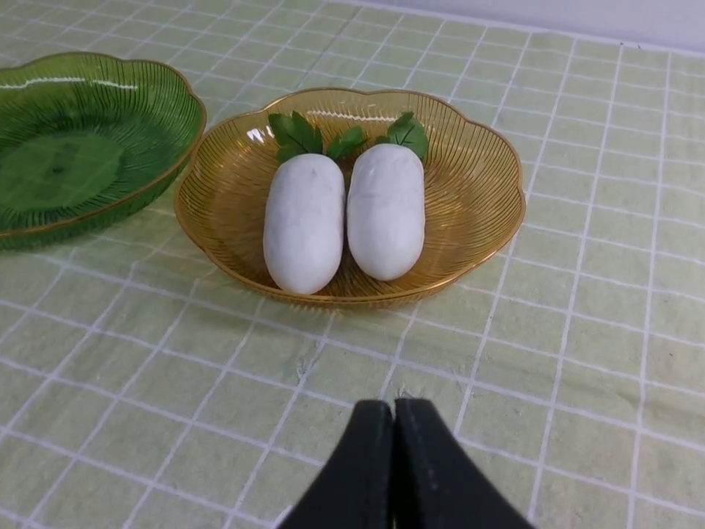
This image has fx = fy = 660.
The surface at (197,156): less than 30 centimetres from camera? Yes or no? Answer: No.
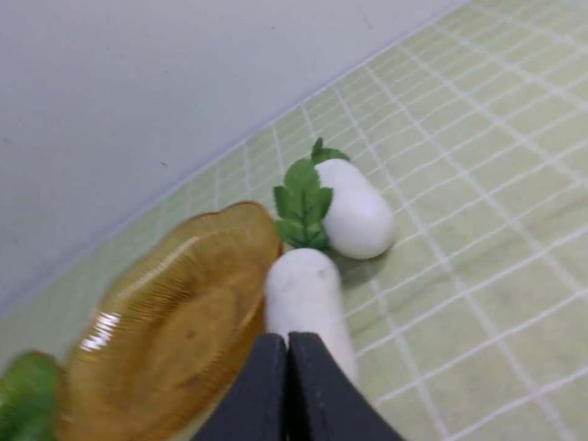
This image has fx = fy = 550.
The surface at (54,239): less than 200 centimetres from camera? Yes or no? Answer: Yes.
